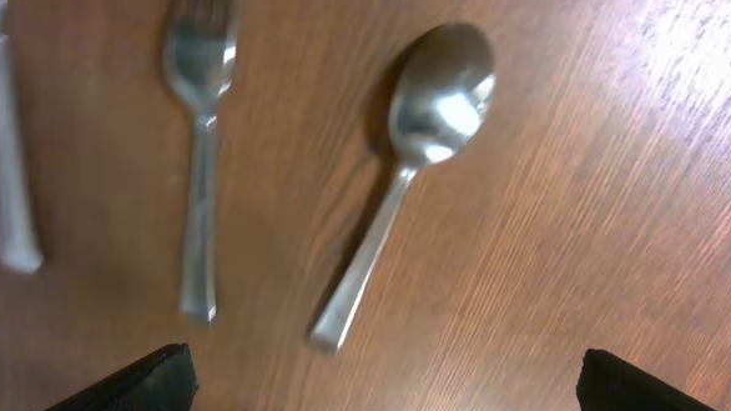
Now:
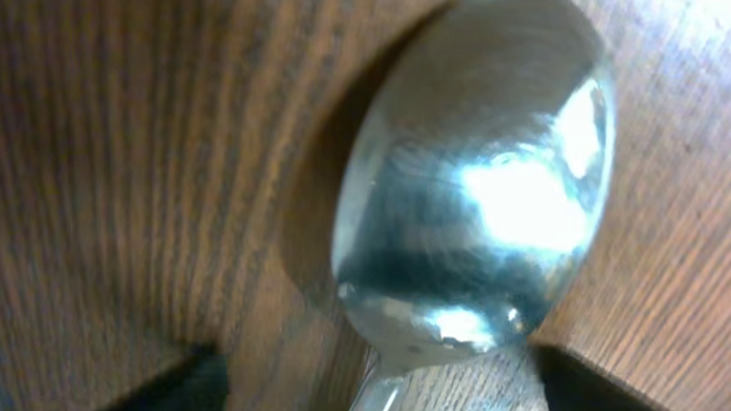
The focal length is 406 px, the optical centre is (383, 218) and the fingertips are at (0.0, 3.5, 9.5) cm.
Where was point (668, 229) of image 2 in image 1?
[524, 123]
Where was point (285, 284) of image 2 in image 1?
[361, 139]
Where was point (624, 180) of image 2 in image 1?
[505, 100]
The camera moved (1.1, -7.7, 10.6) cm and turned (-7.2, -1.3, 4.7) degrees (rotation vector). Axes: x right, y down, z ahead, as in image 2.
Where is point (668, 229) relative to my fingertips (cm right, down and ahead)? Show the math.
Same point in image 1: (524, 123)
Lens distortion: small
Corrected for the turn = (524, 123) rotated by (7.2, 1.3, -4.7) degrees = (530, 54)
Shift in y = 54 − 229 = -175 px
Pixels from centre = 54 − 218 = -164 px
Depth = (focal length × move down − pixels from centre × move ahead) / shift = (406 × (-7.7) − (-164) × 10.6) / (-175) = (-3126.2 − (-1738.4)) / (-175) = -1387.8 / (-175) = 7.9 cm
Right of the camera = (x − centre x) × depth / focal length = (668 − 383) × 7.9 / 406 = 5.5 cm
Down from the camera = (y − centre y) × depth / focal length = (229 − 218) × 7.9 / 406 = 0.2 cm
From the fingertips = (right, down, depth) − fingertips = (5.5, 0.2, 7.9) − (0.0, 3.5, 9.5) = (5.5, -3.3, -1.6) cm
Between the fingers? no
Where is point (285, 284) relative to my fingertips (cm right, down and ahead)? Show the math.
Same point in image 1: (361, 139)
Lens distortion: small
Corrected for the turn = (361, 139) rotated by (7.2, 1.3, -4.7) degrees = (361, 86)
Shift in y = 86 − 284 = -198 px
Pixels from centre = 86 − 218 = -132 px
Depth = (focal length × move down − pixels from centre × move ahead) / shift = (406 × (-7.7) − (-132) × 10.6) / (-198) = (-3126.2 − (-1399.2)) / (-198) = -1727 / (-198) = 8.7 cm
Right of the camera = (x − centre x) × depth / focal length = (285 − 383) × 8.7 / 406 = -2.1 cm
Down from the camera = (y − centre y) × depth / focal length = (284 − 218) × 8.7 / 406 = 1.4 cm
From the fingertips = (right, down, depth) − fingertips = (-2.1, 1.4, 8.7) − (0.0, 3.5, 9.5) = (-2.1, -2.1, -0.8) cm
Between the fingers? no
